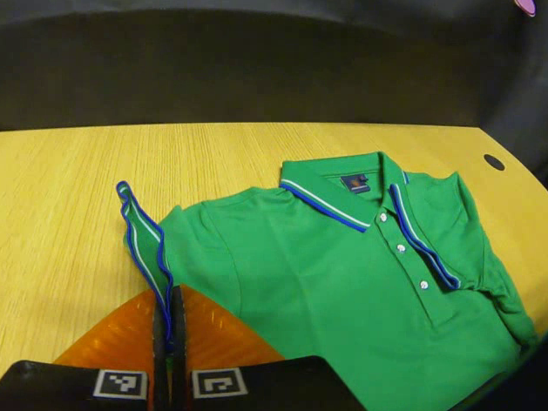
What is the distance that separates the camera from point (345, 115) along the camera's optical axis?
37.0 centimetres

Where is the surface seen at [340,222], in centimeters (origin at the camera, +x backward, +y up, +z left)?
(-25.4, -1.8, -6.2)

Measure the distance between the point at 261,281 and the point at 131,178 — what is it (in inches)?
6.23

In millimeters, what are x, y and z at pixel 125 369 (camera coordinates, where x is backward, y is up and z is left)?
(-65, -61, 39)

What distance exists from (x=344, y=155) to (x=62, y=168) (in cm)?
32.6

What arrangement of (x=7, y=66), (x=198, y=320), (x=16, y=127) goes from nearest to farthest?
(x=198, y=320) → (x=7, y=66) → (x=16, y=127)

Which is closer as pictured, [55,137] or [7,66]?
[7,66]

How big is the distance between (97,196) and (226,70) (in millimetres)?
199

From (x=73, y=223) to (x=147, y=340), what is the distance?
0.155m

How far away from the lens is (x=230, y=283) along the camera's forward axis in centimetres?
17.9

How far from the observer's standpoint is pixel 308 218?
25.1cm

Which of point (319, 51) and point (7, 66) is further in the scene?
point (319, 51)

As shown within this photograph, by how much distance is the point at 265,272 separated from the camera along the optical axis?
0.193 m

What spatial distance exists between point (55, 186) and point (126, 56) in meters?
0.166

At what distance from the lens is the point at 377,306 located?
20.0 centimetres

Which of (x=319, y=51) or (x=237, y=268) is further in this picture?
(x=319, y=51)

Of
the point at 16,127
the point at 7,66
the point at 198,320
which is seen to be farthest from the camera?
the point at 16,127

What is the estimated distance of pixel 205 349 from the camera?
0.275ft

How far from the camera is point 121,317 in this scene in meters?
0.095

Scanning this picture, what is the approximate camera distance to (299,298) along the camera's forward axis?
182 mm

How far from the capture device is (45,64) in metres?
0.174

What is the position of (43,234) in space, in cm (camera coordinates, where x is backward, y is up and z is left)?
(-16.3, -3.3, 17.5)

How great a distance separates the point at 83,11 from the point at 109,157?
0.584 ft
